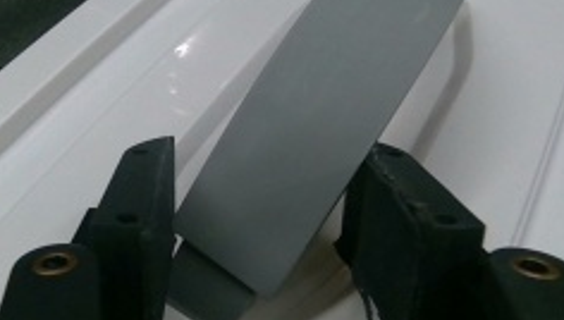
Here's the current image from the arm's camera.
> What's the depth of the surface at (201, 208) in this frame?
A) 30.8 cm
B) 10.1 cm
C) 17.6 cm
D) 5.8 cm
B) 10.1 cm
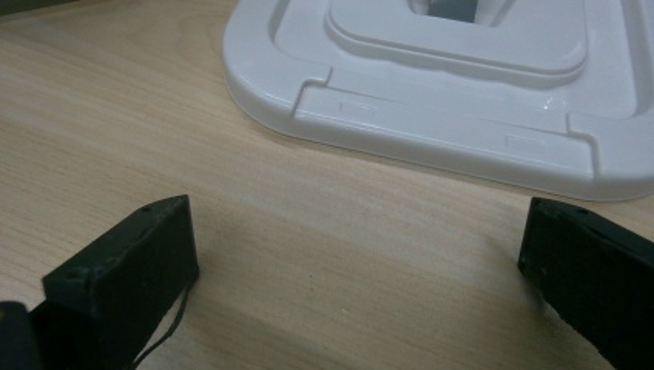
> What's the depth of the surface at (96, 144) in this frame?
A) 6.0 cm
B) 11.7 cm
B) 11.7 cm
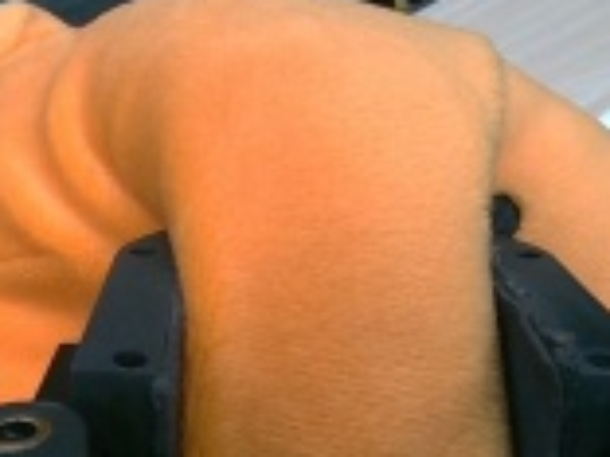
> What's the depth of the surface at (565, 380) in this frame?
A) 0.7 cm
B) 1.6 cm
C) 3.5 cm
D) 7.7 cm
D) 7.7 cm
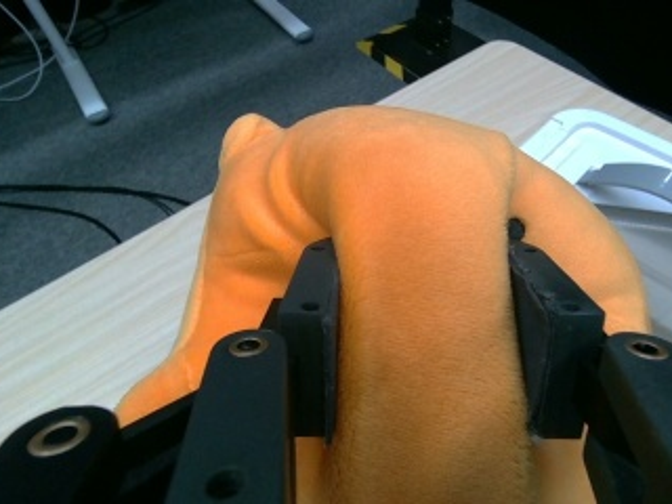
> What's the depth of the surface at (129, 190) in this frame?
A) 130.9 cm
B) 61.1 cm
A) 130.9 cm
